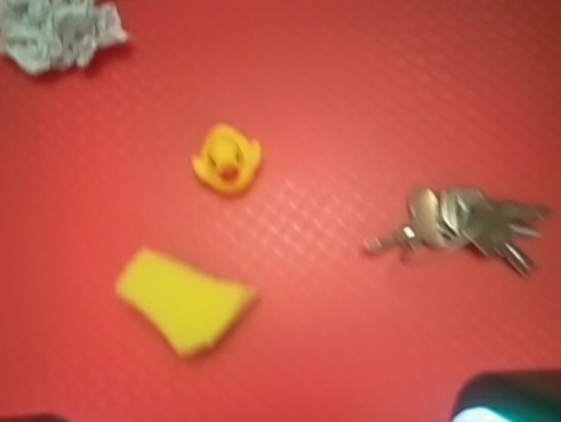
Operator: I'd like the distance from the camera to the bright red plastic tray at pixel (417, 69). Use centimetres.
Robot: 25.9 centimetres.
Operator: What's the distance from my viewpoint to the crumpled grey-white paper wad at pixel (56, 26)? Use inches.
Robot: 9.2 inches.
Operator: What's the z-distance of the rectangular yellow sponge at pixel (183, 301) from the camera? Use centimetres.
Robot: 22.4 centimetres.
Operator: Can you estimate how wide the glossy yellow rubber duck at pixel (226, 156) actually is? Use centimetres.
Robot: 3.1 centimetres.
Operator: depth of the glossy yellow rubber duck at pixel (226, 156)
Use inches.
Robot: 8.9 inches.
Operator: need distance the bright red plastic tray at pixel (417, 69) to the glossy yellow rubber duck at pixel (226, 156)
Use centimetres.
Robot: 12.1 centimetres.
